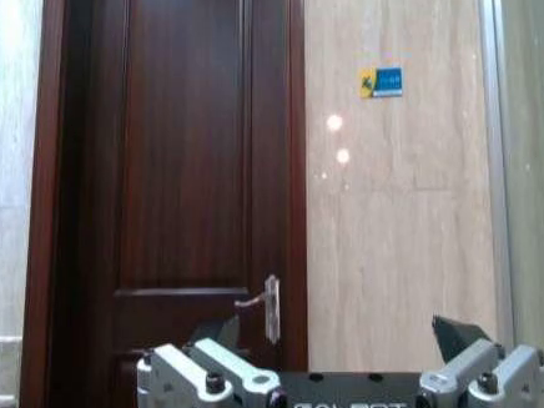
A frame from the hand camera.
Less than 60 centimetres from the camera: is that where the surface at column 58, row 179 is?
No.
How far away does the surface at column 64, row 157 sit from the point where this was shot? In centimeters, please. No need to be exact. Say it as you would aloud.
One hundred thirty centimetres.
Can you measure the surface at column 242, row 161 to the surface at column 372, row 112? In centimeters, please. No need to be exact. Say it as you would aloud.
Forty-one centimetres.
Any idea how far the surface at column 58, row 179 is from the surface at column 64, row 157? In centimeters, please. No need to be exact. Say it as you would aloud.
Six centimetres.
